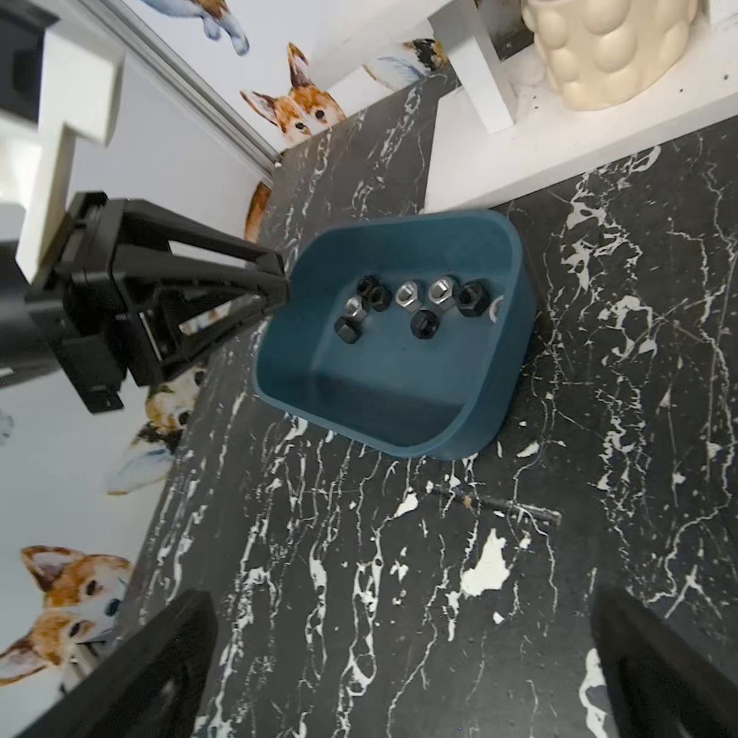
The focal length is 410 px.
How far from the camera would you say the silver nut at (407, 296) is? 15.3 inches
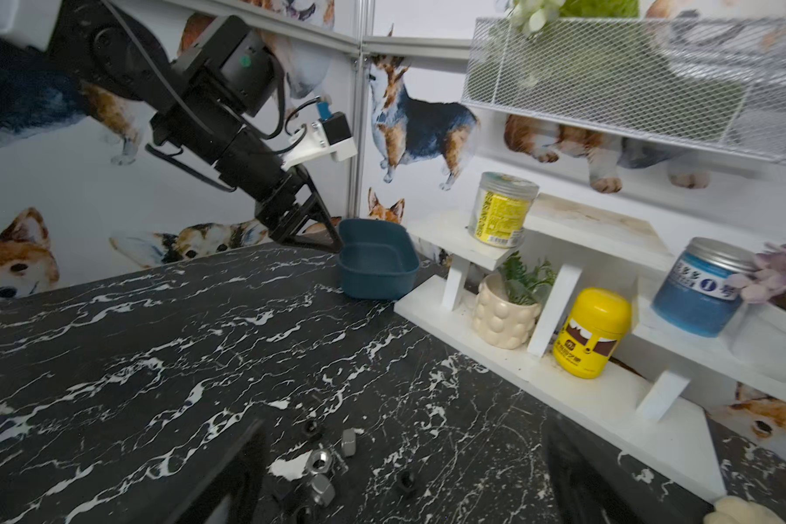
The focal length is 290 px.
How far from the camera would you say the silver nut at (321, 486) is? 10.5 inches
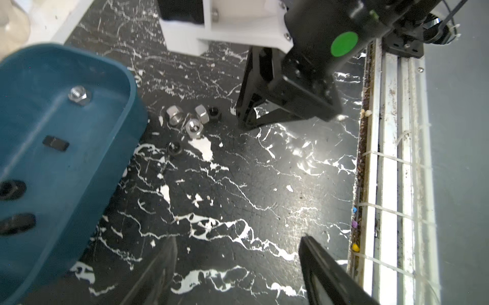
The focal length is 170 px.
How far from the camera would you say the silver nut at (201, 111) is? 9.3 inches
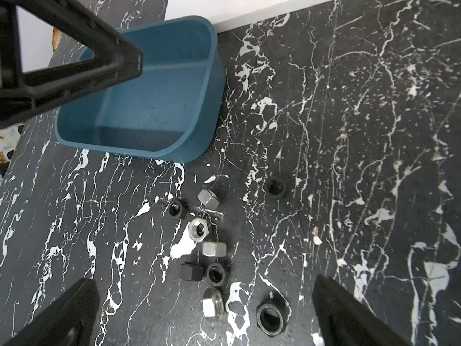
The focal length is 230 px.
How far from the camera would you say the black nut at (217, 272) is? 9.4 inches
